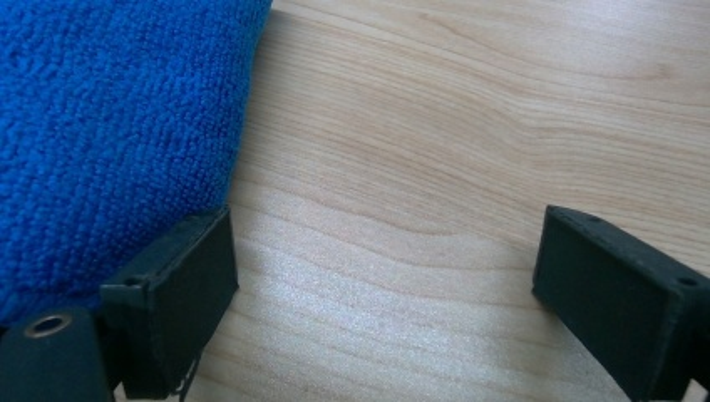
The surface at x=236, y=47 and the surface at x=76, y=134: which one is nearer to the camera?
surface at x=76, y=134

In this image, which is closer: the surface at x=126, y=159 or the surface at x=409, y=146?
surface at x=126, y=159

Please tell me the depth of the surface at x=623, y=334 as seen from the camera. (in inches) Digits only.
2.5

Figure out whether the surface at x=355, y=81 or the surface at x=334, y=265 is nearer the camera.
surface at x=334, y=265

